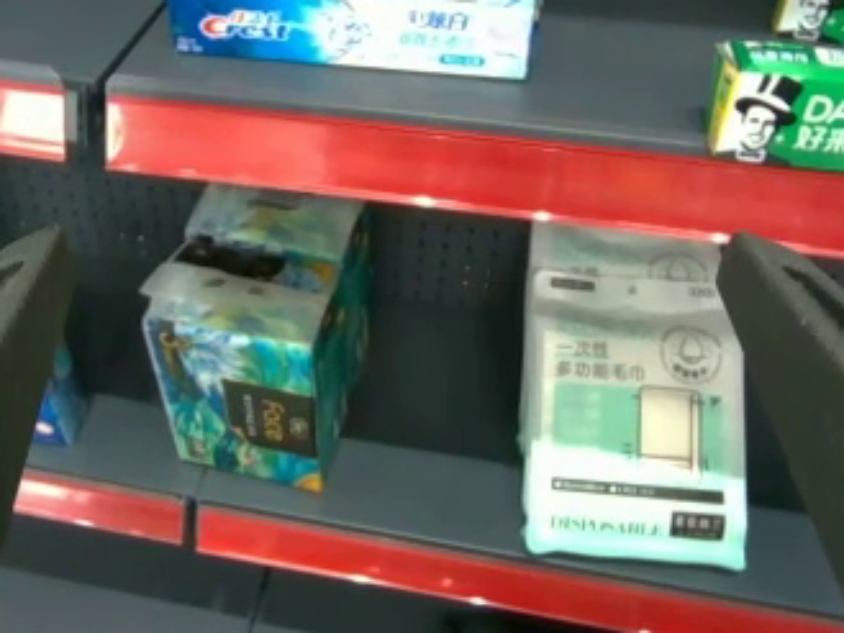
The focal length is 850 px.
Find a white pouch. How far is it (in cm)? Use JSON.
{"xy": [629, 421], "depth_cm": 68.7}
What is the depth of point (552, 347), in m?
0.706
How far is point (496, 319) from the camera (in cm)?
87.9
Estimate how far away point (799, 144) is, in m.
0.395
